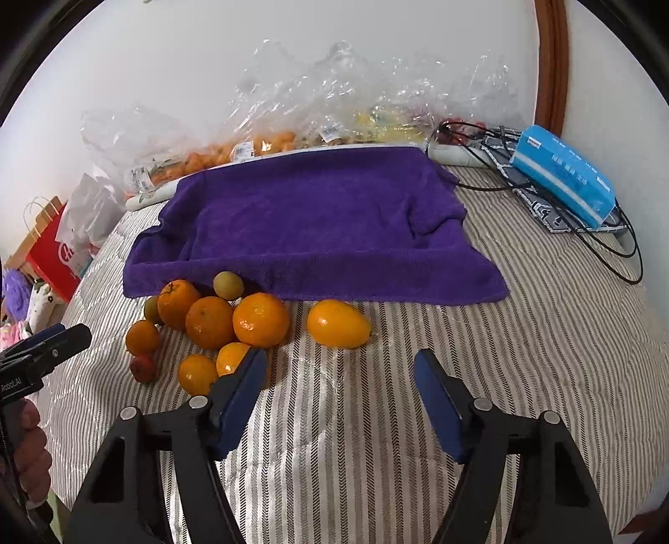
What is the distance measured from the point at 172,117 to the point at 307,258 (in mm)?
441

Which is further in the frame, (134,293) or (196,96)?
(196,96)

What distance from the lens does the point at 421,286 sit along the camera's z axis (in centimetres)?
18.4

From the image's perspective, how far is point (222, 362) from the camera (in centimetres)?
15.0

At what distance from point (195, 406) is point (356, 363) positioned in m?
0.116

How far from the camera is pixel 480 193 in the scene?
0.917 feet

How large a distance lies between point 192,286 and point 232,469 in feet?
0.484

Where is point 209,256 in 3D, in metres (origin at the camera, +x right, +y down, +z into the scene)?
(-0.140, -0.030, 0.250)

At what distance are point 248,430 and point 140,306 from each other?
0.656 feet

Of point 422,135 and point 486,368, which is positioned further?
point 422,135

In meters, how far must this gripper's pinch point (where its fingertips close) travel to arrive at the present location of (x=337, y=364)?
0.042

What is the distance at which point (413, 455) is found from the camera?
0.122 metres

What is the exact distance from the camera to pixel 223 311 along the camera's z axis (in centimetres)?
17.5

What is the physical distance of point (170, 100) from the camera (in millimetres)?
337

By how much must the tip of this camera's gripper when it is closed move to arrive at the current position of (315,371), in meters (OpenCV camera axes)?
(-0.018, 0.022, 0.037)

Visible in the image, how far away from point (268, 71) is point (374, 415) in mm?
501

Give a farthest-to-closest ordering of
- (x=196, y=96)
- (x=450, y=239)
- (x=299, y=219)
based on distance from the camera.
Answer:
(x=196, y=96)
(x=299, y=219)
(x=450, y=239)

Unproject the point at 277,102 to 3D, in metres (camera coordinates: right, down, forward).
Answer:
(-0.110, -0.321, 0.360)

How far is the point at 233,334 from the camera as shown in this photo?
0.577 feet

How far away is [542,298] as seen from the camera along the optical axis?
17.4cm

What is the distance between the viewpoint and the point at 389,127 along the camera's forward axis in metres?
0.319

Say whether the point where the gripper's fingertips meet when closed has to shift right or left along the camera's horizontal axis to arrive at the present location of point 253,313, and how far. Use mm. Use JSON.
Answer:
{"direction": "left", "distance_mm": 60}

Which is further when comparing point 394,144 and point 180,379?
point 394,144

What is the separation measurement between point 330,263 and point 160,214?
250 mm

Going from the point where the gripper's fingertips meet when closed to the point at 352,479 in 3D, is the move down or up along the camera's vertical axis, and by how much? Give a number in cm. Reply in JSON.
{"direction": "down", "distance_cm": 7.5}

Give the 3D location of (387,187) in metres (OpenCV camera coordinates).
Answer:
(0.056, -0.115, 0.285)

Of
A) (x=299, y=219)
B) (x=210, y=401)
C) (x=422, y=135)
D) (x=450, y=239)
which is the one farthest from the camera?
(x=422, y=135)
